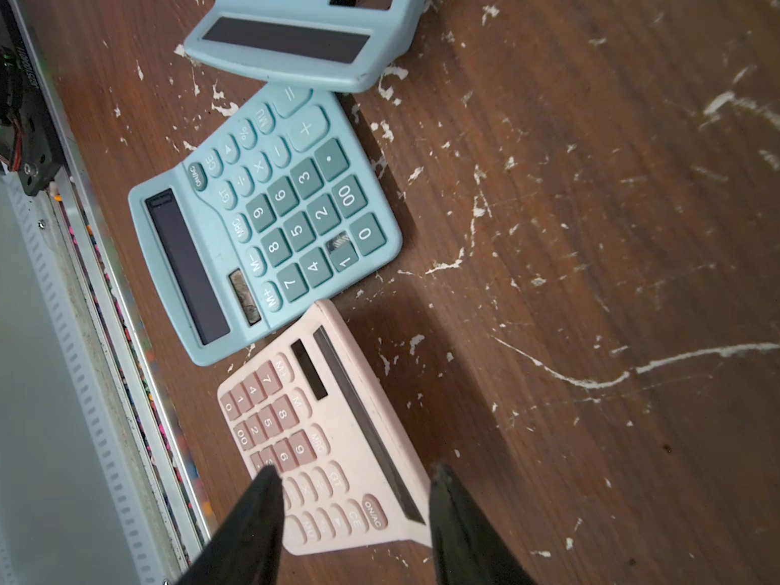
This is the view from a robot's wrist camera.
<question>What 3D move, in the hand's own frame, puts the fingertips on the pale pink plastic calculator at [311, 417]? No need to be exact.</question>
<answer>Move the gripper 2 centimetres left, 6 centimetres down and 8 centimetres forward.</answer>
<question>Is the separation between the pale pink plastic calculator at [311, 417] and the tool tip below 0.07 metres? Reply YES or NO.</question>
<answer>NO</answer>
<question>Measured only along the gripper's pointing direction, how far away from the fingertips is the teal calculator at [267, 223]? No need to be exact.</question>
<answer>Estimated 13 centimetres.</answer>
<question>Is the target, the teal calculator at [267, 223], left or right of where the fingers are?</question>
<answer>It's left for the teal calculator at [267, 223].</answer>
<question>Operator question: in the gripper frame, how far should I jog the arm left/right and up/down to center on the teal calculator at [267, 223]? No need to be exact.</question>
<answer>To center the teal calculator at [267, 223] on the tool axis, the gripper moves 5 centimetres left and 3 centimetres up.</answer>
